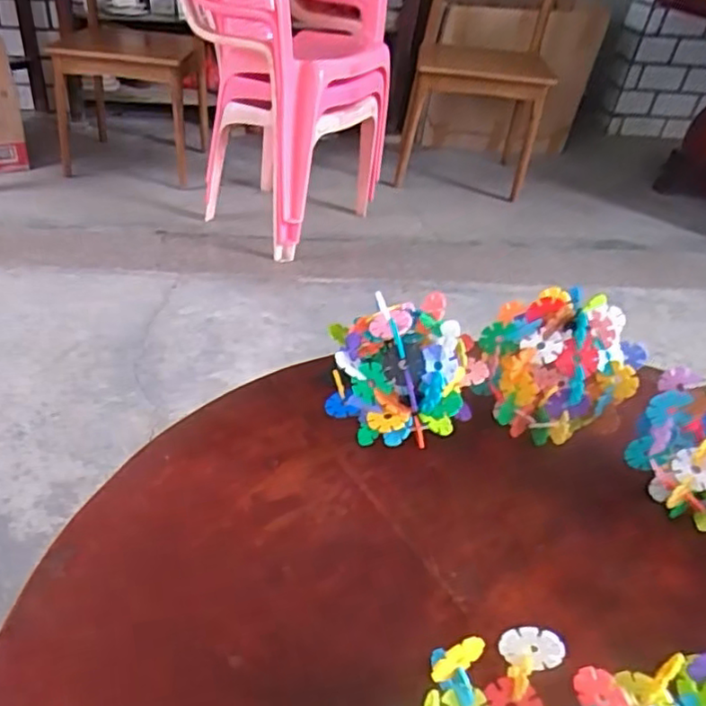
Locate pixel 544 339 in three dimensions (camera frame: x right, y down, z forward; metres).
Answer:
(0.146, -0.008, 0.524)

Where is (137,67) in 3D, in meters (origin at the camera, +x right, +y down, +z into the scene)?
(-0.647, -0.844, 1.899)

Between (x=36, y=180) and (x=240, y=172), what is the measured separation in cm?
67.2

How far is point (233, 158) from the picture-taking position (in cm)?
225.0

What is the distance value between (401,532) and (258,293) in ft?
4.139

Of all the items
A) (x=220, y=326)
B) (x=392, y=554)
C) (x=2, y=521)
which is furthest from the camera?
(x=220, y=326)

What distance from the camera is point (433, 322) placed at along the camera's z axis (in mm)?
516

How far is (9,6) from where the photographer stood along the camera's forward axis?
224.7 centimetres

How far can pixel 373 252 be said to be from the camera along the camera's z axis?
6.222 feet

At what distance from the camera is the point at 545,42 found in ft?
7.509

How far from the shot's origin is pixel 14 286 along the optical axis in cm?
154.0

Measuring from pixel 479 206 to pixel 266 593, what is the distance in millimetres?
1930

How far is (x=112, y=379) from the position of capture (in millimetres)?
1329

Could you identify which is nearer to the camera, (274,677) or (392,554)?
(274,677)

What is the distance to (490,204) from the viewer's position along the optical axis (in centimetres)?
219.3

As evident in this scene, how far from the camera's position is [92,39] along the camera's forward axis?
6.903ft

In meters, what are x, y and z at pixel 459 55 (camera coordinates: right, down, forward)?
(0.353, -1.031, 2.406)

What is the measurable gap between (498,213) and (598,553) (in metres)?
1.782

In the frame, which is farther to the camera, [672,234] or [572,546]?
[672,234]

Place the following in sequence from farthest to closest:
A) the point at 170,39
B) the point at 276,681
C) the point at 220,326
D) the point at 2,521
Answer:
the point at 170,39
the point at 220,326
the point at 2,521
the point at 276,681

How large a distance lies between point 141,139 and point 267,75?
2.888 ft

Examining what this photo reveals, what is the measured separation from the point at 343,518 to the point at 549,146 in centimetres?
229.6

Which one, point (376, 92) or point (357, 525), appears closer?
point (357, 525)
